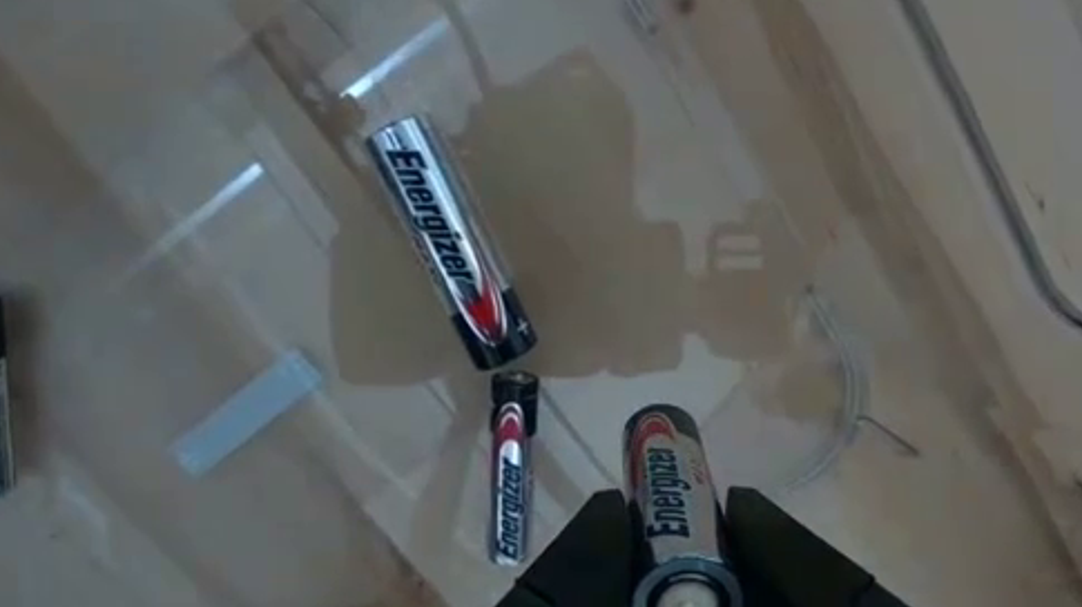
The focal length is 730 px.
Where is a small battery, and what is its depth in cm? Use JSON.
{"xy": [511, 384], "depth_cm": 15.4}
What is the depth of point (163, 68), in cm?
14.0
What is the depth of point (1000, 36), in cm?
14.7
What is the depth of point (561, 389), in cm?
16.3
